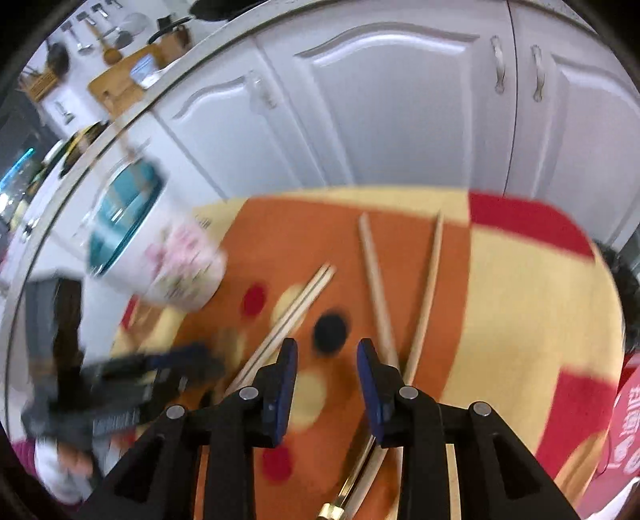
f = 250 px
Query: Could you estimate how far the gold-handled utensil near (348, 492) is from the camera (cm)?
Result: Seen from the camera, the gold-handled utensil near (348, 492) lies at a depth of 11.7 cm.
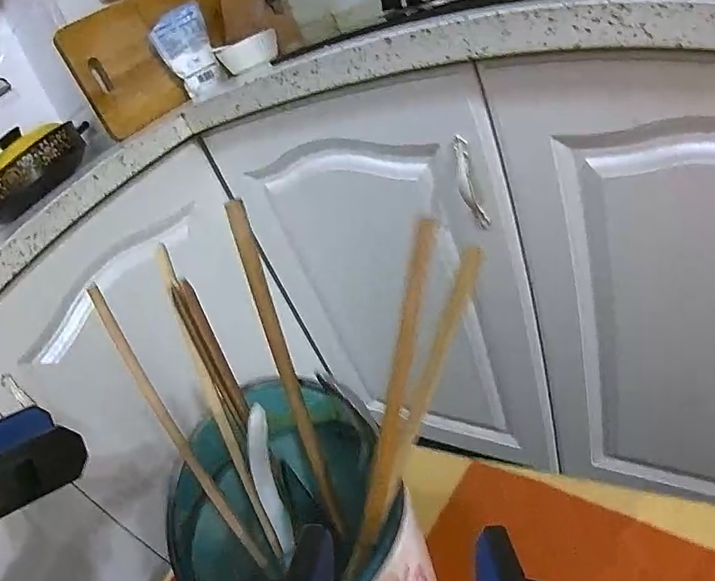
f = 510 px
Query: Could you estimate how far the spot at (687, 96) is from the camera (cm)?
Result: Seen from the camera, the spot at (687, 96) lies at a depth of 34.2 cm.
